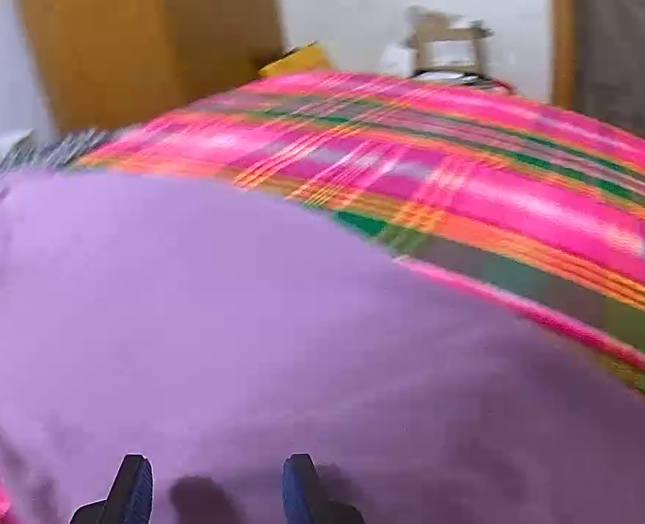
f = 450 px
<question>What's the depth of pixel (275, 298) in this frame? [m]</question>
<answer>0.197 metres</answer>
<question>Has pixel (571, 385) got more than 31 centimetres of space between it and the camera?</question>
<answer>no</answer>
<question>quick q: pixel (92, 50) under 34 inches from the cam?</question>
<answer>no</answer>
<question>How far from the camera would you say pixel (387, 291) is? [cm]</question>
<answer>19.5 centimetres</answer>
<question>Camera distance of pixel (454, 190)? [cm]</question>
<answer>31.5 centimetres</answer>
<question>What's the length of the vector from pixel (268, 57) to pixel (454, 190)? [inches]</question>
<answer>56.2 inches</answer>
